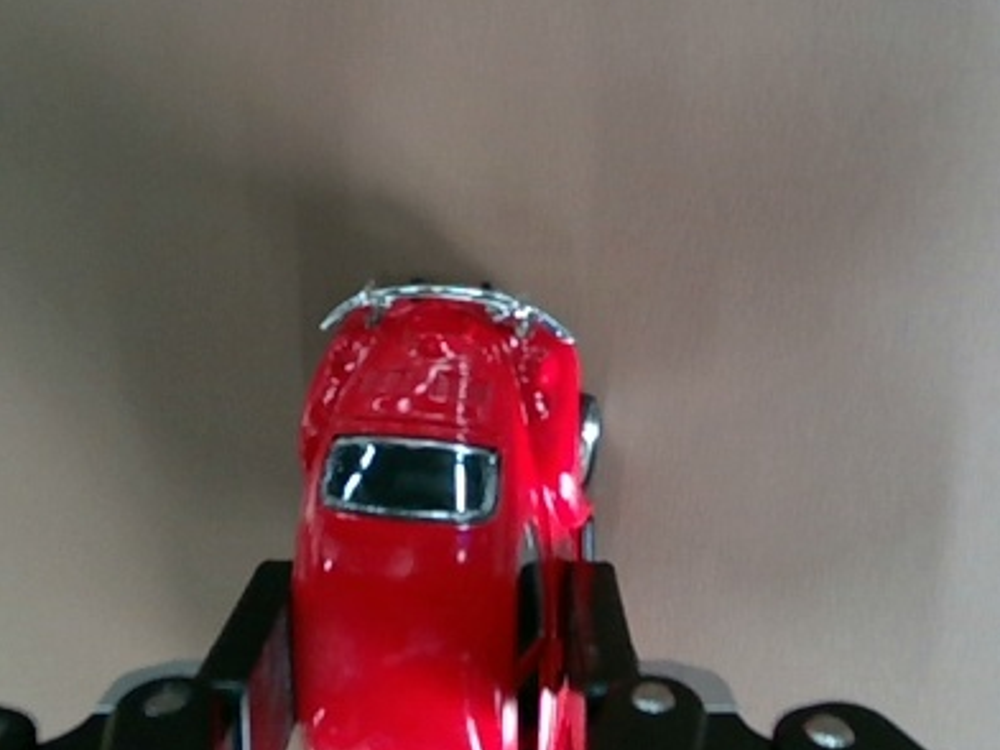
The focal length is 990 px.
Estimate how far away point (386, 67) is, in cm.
15.9
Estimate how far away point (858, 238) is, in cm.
14.4
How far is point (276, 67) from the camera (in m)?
0.164
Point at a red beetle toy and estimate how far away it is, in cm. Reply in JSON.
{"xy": [450, 432], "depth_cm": 13.2}
